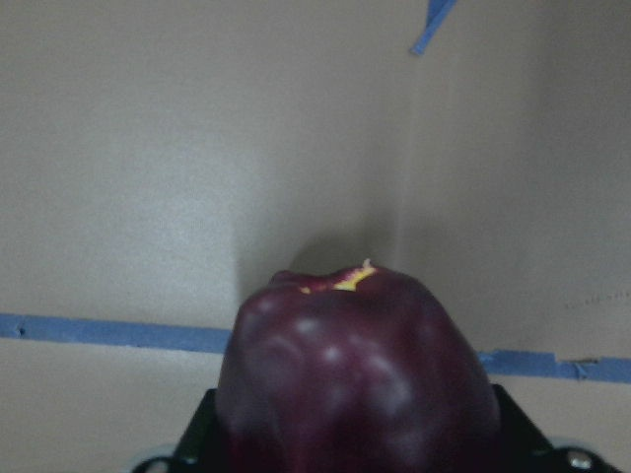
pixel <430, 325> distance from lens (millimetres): 143
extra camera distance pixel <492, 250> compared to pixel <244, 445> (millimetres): 27
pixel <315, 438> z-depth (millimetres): 114
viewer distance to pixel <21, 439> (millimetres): 179
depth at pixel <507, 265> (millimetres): 150
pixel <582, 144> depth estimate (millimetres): 138
